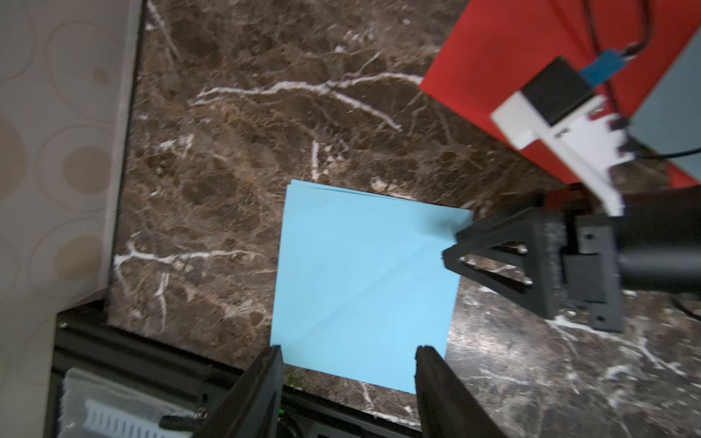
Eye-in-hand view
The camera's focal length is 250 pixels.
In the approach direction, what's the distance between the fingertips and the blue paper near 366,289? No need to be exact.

The remaining forward travel before the fingers are even with the blue paper near 366,289 is 14 cm.

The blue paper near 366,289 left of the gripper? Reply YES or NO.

NO

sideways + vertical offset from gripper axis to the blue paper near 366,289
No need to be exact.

The alignment correction needed for the blue paper near 366,289 in gripper coordinates is 2 cm right and 9 cm down.

